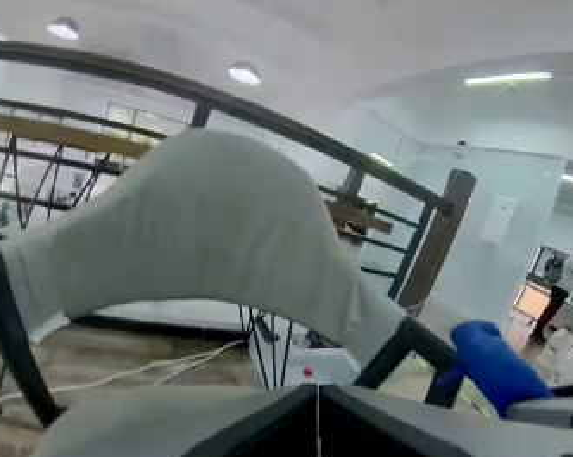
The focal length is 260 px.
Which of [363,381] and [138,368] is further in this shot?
[138,368]

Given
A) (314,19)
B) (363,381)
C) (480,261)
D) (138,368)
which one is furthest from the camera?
(314,19)

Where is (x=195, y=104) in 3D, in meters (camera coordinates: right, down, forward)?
(-0.355, -0.489, 0.969)

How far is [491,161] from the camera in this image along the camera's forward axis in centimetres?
306.0

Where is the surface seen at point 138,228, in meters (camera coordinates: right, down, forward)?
(-0.198, -0.003, 0.331)

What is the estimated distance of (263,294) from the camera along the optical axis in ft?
1.423

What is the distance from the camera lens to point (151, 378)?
77.8 cm

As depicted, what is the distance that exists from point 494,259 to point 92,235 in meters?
3.854

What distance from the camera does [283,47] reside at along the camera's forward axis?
4341 millimetres

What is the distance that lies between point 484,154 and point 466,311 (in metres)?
2.298

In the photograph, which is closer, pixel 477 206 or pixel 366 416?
pixel 366 416

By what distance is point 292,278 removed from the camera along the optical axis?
42.9 cm

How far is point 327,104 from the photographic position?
3.862m

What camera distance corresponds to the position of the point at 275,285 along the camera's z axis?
43.2cm

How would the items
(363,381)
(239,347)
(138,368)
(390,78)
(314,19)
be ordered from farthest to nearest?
(314,19) > (390,78) > (239,347) > (138,368) > (363,381)

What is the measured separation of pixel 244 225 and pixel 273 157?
0.403 feet

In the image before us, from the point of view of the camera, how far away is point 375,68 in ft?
8.946

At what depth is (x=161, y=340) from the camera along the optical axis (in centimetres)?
97.3

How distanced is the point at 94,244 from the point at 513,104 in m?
4.409

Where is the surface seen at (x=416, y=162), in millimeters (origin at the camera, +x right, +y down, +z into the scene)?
(2302, -1221, 4314)

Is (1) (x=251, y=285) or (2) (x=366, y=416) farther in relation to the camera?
(1) (x=251, y=285)

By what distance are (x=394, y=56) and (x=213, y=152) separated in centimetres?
299.0

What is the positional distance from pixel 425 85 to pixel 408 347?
2.714m
